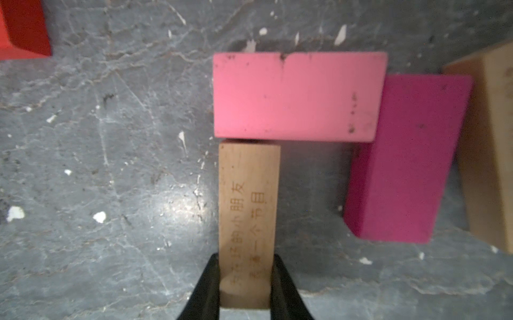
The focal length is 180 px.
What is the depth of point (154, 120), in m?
0.09
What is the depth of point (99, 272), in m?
0.11
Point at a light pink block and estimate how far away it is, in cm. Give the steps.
Pixel: (298, 96)
Edge pixels: (213, 96), (380, 96)
Apparent size = 380 - 213 = 167 px
True size ≈ 6.0 cm
Distance = focal length × true size / apparent size = 180 × 6.0 / 167 = 6.5 cm
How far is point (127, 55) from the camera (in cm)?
8.0
